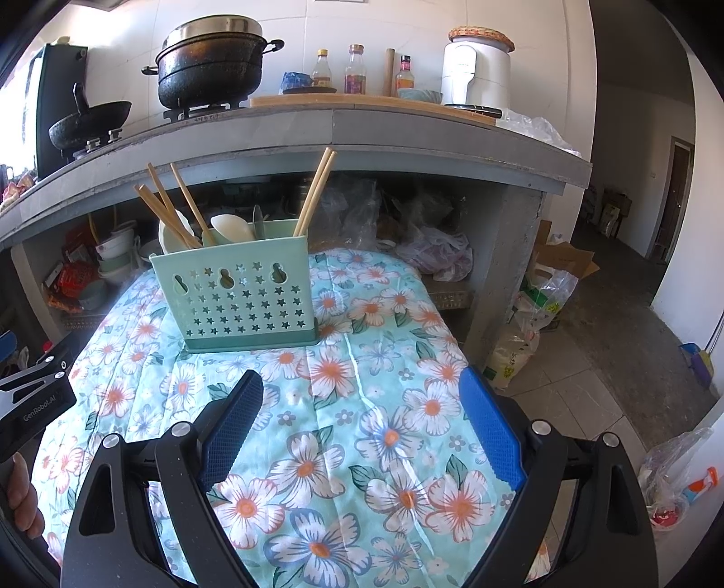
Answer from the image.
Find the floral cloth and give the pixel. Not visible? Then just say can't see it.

(317, 452)

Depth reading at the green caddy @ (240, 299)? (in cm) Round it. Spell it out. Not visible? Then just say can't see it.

Thirty centimetres.

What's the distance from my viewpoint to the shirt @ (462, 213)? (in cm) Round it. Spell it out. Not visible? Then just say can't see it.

can't see it

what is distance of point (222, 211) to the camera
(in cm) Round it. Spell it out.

Seventy-nine centimetres.

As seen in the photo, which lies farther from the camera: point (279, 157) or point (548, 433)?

Point (279, 157).

